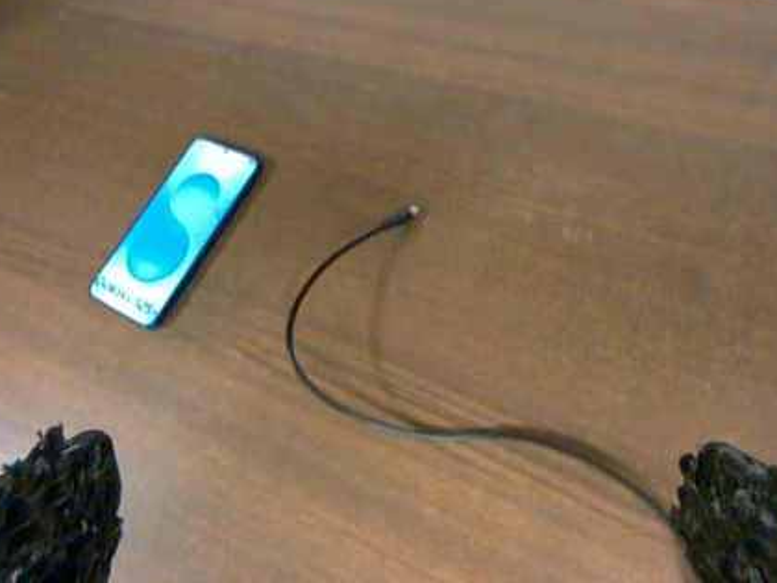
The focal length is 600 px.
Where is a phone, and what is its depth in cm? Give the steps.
Location: (148, 269)
Endpoints: (120, 311), (232, 148)
Size in pixels = √((232 − 120)² + (311 − 148)²) = 198 px
Real size ≈ 15.8 cm
Distance from the camera = focal length × real size / size in pixels = 600 × 15.8 / 198 = 47.9 cm
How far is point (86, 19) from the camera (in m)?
0.635
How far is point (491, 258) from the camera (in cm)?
42.5
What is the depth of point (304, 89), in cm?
52.9
